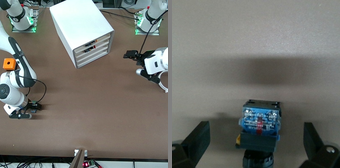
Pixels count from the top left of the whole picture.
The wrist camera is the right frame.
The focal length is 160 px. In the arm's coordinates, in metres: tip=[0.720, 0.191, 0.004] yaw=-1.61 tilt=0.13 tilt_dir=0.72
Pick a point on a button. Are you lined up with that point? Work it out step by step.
Button: pixel (259, 124)
Where the gripper would land: (258, 126)
Error right in the picture ≈ 0.004 m
Error up in the picture ≈ 0.010 m
Picture right, in the arm's axes = (cos(yaw), sin(yaw)) = (cos(-1.61), sin(-1.61)) = (-0.039, -0.999)
Picture up, in the arm's axes = (-sin(yaw), cos(yaw)) = (0.999, -0.039)
Move = error right · picture right + error up · picture up = 0.004 · (-0.039, -0.999) + 0.010 · (0.999, -0.039) = (0.010, -0.004) m
Goal = tip + move = (0.720, 0.191) + (0.010, -0.004) = (0.730, 0.187) m
Length of the move = √(0.010² + (-0.004)²) = 0.011 m
Lined up (within 0.02 m)? 0.011 < 0.02, so yes
